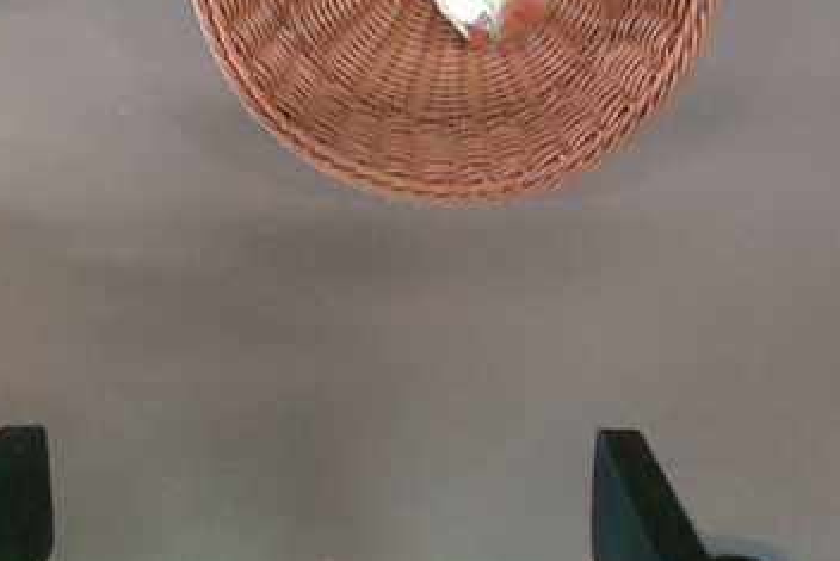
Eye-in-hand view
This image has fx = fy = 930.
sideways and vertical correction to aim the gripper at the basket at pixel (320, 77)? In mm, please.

left: 32 mm, up: 27 mm

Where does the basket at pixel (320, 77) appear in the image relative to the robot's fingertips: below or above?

above

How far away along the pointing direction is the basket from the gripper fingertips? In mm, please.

407 mm

